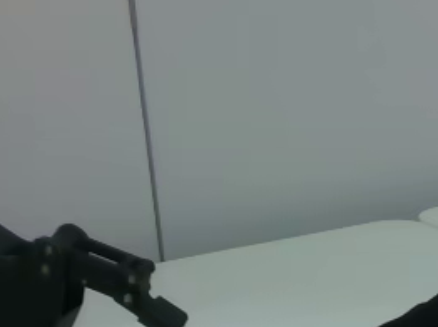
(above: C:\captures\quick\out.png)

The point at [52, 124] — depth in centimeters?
That's 83.9 cm.

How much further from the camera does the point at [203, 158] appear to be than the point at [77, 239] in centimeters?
Around 38.4 cm, I think.

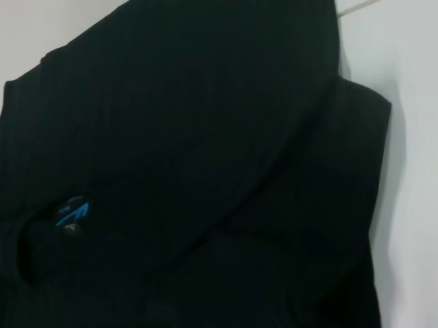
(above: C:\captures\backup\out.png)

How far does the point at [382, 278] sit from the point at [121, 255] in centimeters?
Somewhere around 21.9 cm.

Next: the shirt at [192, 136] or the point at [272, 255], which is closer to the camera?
The point at [272, 255], by the look of it.

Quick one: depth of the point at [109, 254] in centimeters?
Around 37.2 cm.

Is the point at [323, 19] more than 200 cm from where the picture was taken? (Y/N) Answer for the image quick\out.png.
N

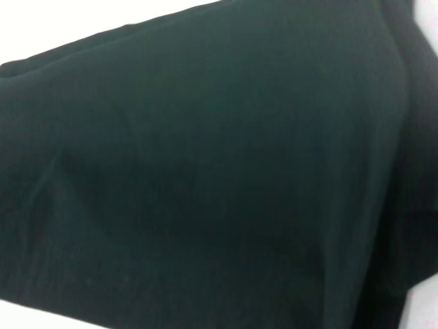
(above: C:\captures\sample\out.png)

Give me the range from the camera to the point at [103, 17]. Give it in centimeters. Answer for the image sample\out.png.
That's 39.7 cm.

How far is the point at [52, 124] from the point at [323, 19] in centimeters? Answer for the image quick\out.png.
Estimated: 24.7 cm.

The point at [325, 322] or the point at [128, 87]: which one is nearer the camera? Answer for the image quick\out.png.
It's the point at [325, 322].

